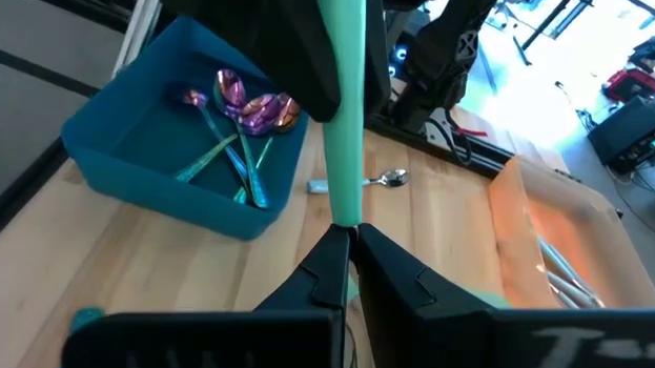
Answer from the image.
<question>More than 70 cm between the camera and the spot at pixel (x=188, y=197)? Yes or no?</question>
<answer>No</answer>
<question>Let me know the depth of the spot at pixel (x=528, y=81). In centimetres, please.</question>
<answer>360.3 cm</answer>
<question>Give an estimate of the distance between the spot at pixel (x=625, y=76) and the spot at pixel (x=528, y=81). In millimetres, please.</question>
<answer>1216 mm</answer>
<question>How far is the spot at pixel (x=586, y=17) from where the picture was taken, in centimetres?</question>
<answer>402.8 cm</answer>
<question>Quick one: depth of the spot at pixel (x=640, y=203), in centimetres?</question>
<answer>273.8 cm</answer>
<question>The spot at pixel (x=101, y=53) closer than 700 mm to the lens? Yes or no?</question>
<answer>Yes</answer>
